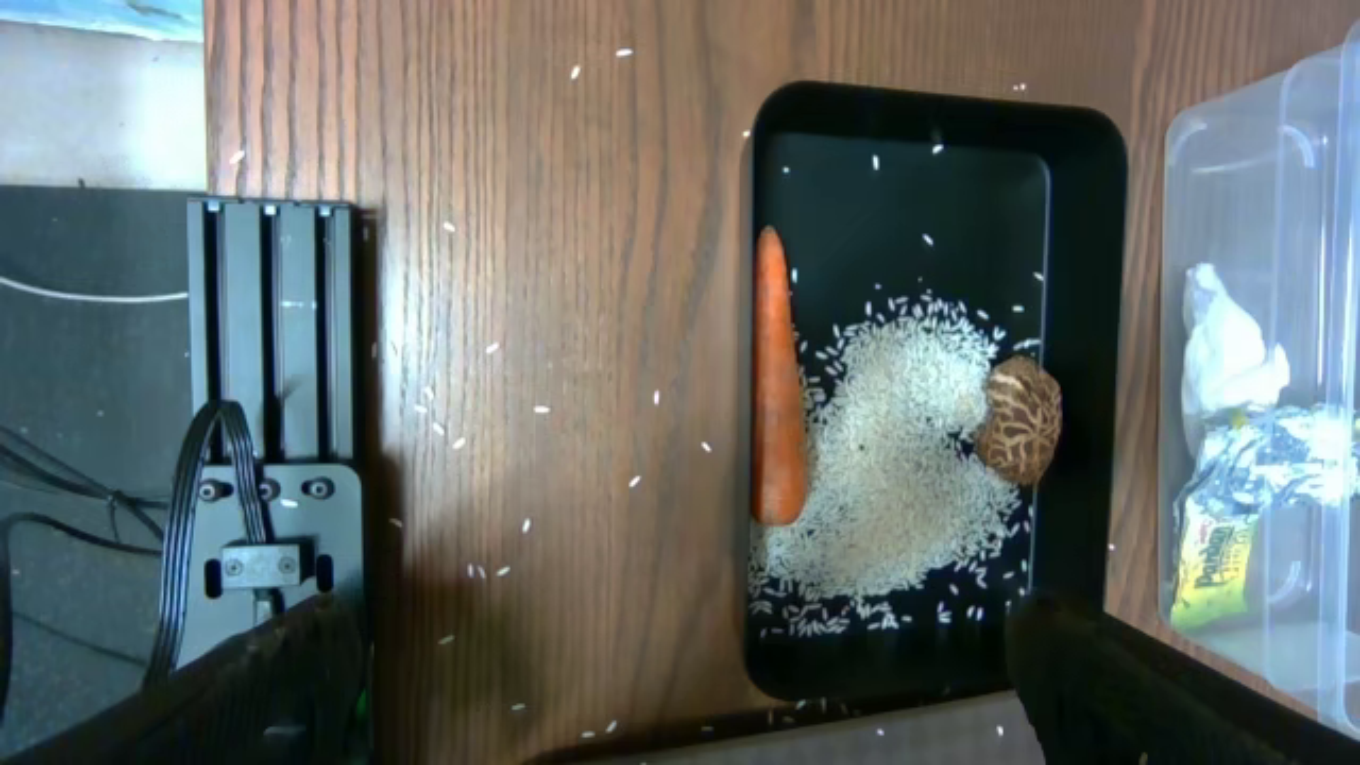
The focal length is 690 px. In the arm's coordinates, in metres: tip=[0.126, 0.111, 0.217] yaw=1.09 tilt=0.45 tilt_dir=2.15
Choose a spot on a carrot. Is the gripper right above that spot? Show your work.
Carrot: at (780, 455)
Where the gripper would land: (569, 423)
Gap right in the picture ≈ 0.092 m
Gap up in the picture ≈ -0.013 m
Picture right, in the arm's axes = (cos(yaw), sin(yaw)) = (cos(1.09), sin(1.09)) = (0.462, 0.887)
Picture up, in the arm's axes = (-sin(yaw), cos(yaw)) = (-0.887, 0.462)
Move = gap right · picture right + gap up · picture up = 0.092 · (0.462, 0.887) + (-0.013) · (-0.887, 0.462) = (0.054, 0.076) m
Target = tip + move = (0.126, 0.111) + (0.054, 0.076) = (0.180, 0.187) m
Distance to move = √(0.054² + 0.076²) = 0.093 m
Lined up (within 0.02 m)? 0.093 ≥ 0.02, so no
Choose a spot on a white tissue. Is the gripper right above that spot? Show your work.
White tissue: at (1235, 379)
Where the gripper would land: (569, 423)
Gap right in the picture ≈ 0.347 m
Gap up in the picture ≈ 0.022 m
Picture right, in the arm's axes = (cos(yaw), sin(yaw)) = (cos(1.09), sin(1.09)) = (0.462, 0.887)
Picture up, in the arm's axes = (-sin(yaw), cos(yaw)) = (-0.887, 0.462)
Move = gap right · picture right + gap up · picture up = 0.347 · (0.462, 0.887) + 0.022 · (-0.887, 0.462) = (0.141, 0.318) m
Target = tip + move = (0.126, 0.111) + (0.141, 0.318) = (0.267, 0.429) m
Distance to move = √(0.141² + 0.318²) = 0.348 m
Lined up (within 0.02 m)? 0.348 ≥ 0.02, so no
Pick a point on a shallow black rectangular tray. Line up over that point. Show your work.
Shallow black rectangular tray: at (1012, 194)
Where the gripper would land: (569, 423)
Gap right in the picture ≈ 0.223 m
Gap up in the picture ≈ 0.115 m
Picture right, in the arm's axes = (cos(yaw), sin(yaw)) = (cos(1.09), sin(1.09)) = (0.462, 0.887)
Picture up, in the arm's axes = (-sin(yaw), cos(yaw)) = (-0.887, 0.462)
Move = gap right · picture right + gap up · picture up = 0.223 · (0.462, 0.887) + 0.115 · (-0.887, 0.462) = (0.001, 0.251) m
Target = tip + move = (0.126, 0.111) + (0.001, 0.251) = (0.127, 0.362) m
Distance to move = √(0.001² + 0.251²) = 0.251 m
Lined up to begin with (within 0.02 m)? 0.251 ≥ 0.02, so no
